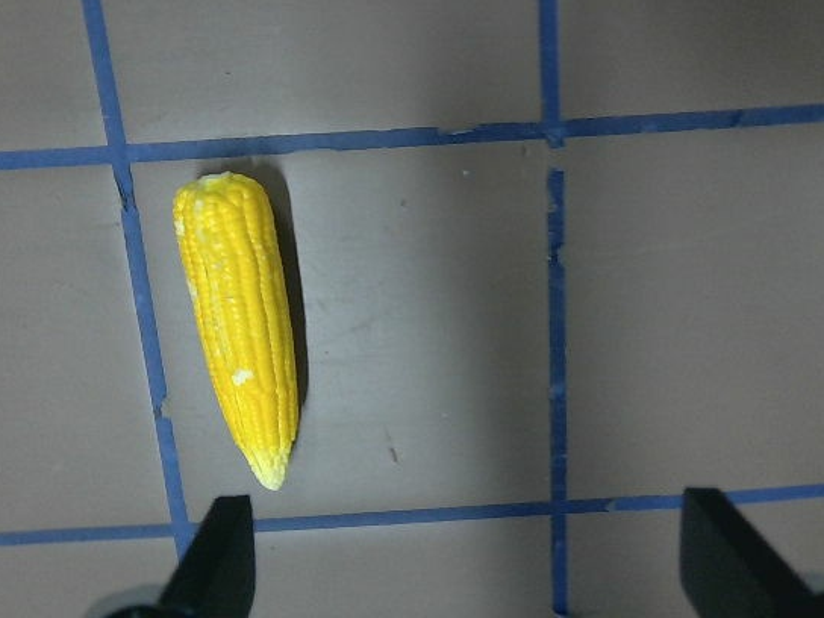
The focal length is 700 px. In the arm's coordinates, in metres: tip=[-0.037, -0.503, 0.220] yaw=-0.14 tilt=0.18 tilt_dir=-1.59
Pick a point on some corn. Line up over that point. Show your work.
Corn: at (223, 212)
Where the gripper would land: (420, 249)
Gap right in the image ≈ -0.095 m
Gap up in the image ≈ 0.030 m
Image right, in the arm's axes = (cos(yaw), sin(yaw)) = (cos(-0.14), sin(-0.14)) = (0.990, -0.140)
Image up, in the arm's axes = (-sin(yaw), cos(yaw)) = (0.140, 0.990)
Move = gap right × image right + gap up × image up = -0.095 × (0.990, -0.140) + 0.030 × (0.140, 0.990) = (-0.090, 0.043) m
Target = tip + move = (-0.037, -0.503) + (-0.090, 0.043) = (-0.127, -0.460) m
Length of the move = √((-0.090)² + 0.043²) = 0.100 m
Lined up before the move (within 0.02 m)? 0.100 ≥ 0.02, so no
